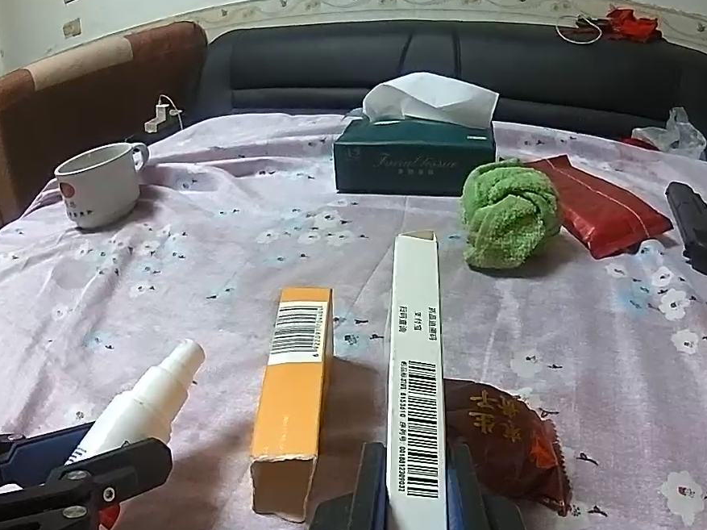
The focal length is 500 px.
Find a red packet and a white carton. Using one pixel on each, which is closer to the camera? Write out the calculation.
Red packet: pixel (604, 205), depth ≈ 38.0 cm
White carton: pixel (418, 419), depth ≈ 11.8 cm
Compare the depths: 11.8 < 38.0
Closer to the camera: white carton
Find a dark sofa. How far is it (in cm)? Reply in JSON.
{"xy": [499, 72], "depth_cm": 127.4}
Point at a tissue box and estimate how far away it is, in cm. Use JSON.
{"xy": [414, 164], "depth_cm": 41.9}
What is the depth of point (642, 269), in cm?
33.8
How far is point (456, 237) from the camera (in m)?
0.372
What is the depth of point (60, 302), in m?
0.307
